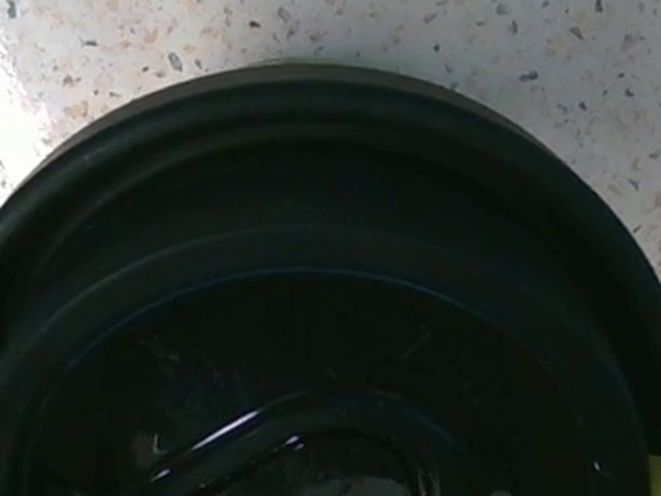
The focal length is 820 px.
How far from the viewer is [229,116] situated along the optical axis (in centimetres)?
8.1

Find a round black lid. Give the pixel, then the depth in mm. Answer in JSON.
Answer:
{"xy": [298, 402], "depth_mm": 79}

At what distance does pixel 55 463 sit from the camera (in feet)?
0.26

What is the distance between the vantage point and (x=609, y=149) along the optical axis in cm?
19.9

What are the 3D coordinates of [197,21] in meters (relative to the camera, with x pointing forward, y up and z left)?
(0.182, 0.051, 0.030)

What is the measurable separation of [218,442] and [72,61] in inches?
5.10

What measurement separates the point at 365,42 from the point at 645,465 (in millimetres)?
127

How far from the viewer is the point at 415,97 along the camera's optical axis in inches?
3.26

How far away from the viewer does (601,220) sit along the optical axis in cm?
8.7

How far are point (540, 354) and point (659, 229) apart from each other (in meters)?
0.15

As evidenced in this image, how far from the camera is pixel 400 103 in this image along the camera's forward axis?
0.269ft

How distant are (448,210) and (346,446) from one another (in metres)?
0.03

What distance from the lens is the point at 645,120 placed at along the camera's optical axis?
0.645ft

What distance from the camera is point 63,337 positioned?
2.86 inches

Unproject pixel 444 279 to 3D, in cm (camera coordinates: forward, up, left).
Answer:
(7.2, -0.3, -1.0)
